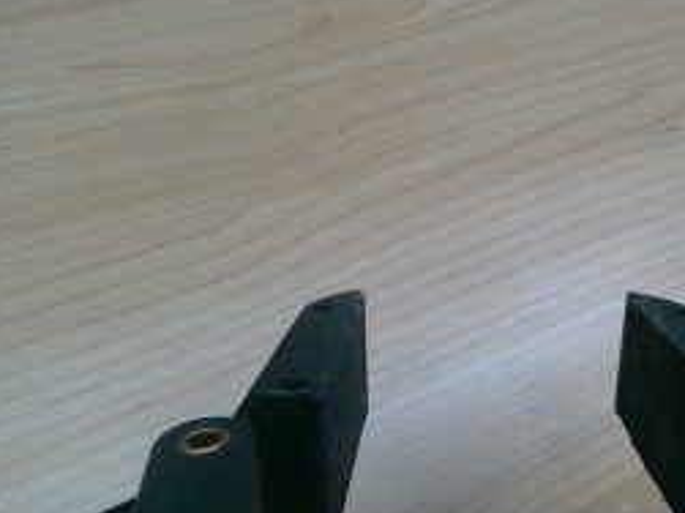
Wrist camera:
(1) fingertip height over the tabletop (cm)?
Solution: 3.9
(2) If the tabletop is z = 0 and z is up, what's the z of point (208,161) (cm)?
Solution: 0.0
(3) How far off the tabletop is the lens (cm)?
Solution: 13.4
